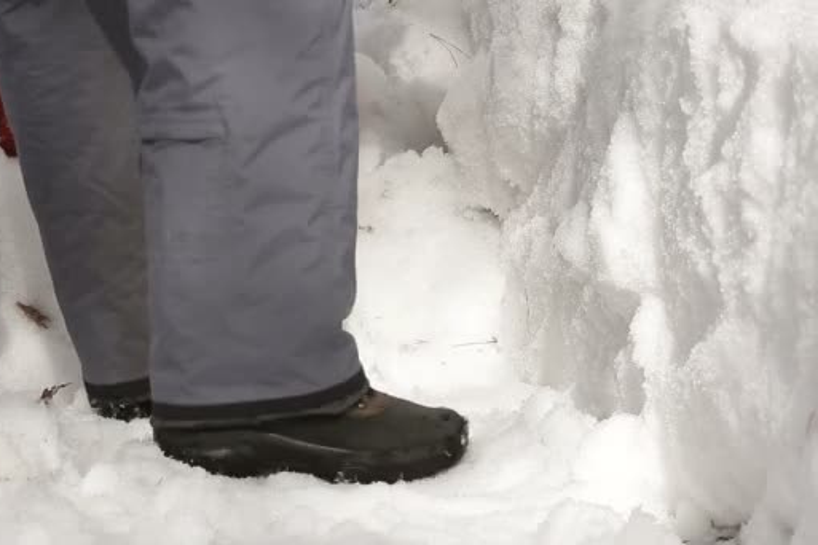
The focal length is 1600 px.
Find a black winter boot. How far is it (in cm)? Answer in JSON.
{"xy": [329, 445], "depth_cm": 153.7}
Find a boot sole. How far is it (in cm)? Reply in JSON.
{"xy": [310, 458], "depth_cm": 154.2}
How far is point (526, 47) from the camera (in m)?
1.894
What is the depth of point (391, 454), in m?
1.540
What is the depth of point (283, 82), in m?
1.434
